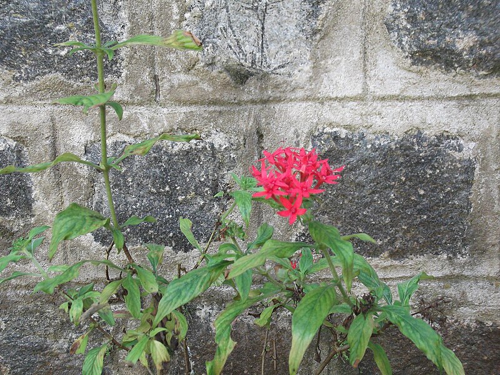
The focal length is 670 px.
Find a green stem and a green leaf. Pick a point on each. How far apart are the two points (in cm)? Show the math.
Green stem: pixel (335, 275), depth: about 53.3 cm
Green leaf: pixel (69, 275), depth: about 55.7 cm
Gap across the image: about 22.0 cm
Depth gap = 55.7 - 53.3 = 2.4 cm
Total distance = sqrt(gap across the image^2 + depth gap^2) = sqrt(22.0^2 + 2.4^2) = 22.1 cm
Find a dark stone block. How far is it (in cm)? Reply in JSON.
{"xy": [399, 191], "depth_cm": 68.2}
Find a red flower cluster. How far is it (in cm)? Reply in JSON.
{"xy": [293, 178], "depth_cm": 49.6}
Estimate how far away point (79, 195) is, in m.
0.693
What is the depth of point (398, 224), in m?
0.689
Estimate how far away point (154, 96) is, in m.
0.675
